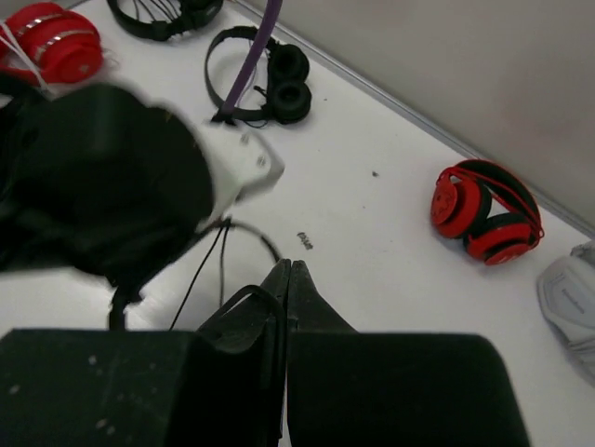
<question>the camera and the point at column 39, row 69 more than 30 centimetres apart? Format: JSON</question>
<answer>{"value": true}</answer>
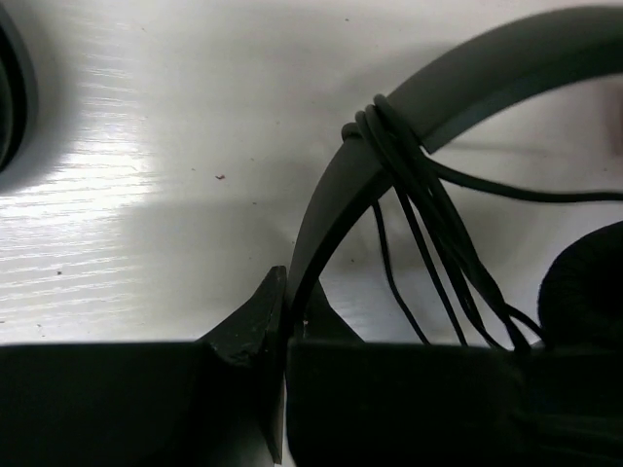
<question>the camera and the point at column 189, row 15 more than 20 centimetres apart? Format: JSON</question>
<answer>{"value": false}</answer>
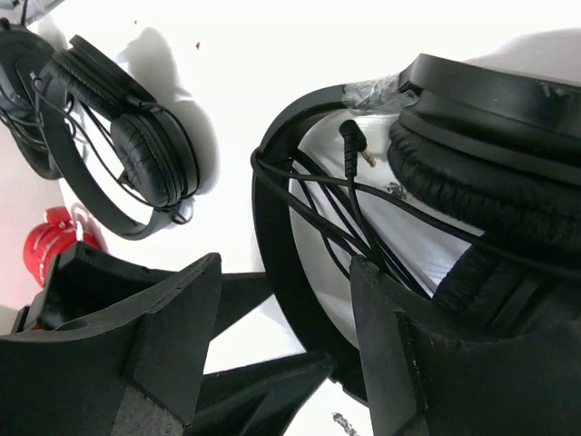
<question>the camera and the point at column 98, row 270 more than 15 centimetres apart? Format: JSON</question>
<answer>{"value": true}</answer>
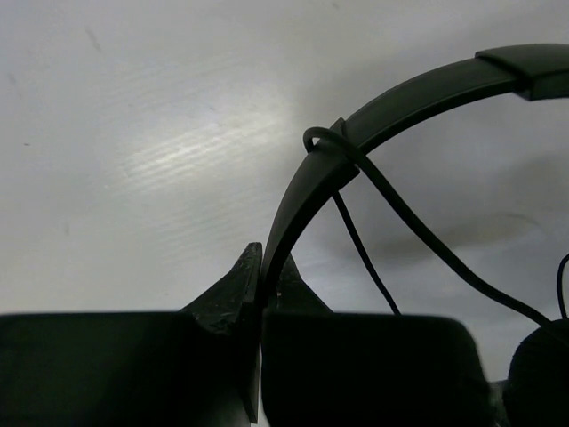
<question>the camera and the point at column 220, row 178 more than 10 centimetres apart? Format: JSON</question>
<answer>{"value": true}</answer>
